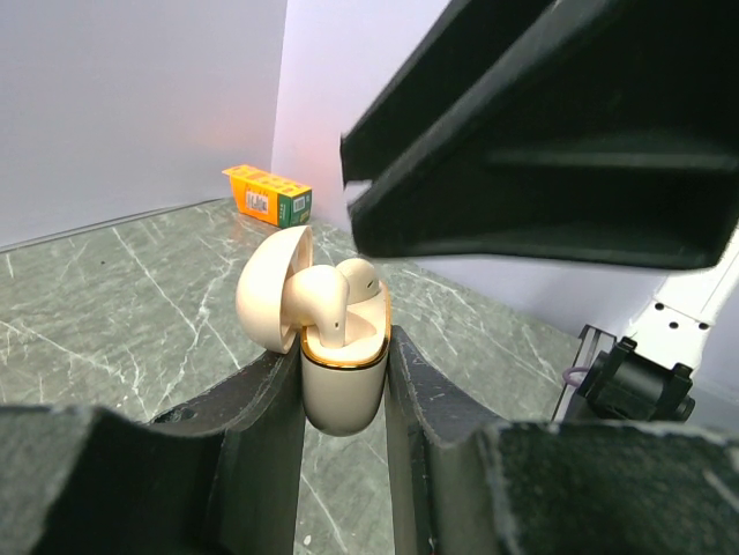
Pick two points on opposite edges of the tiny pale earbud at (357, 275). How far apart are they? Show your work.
Actual size ~ 1.3 cm
Edge pixels: (352, 258), (366, 300)
Size in the image = sqrt((366 - 352)**2 + (300 - 258)**2) = 44 px
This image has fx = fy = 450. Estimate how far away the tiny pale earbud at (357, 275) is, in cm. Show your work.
Distance from the camera = focal length * actual size / size in the image = 450 * 1.3 / 44 = 13.3 cm
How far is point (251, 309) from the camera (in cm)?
10.5
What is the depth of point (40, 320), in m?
0.517
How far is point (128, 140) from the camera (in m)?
0.726
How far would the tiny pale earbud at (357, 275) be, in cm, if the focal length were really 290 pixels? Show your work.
Distance from the camera = focal length * actual size / size in the image = 290 * 1.3 / 44 = 8.6 cm
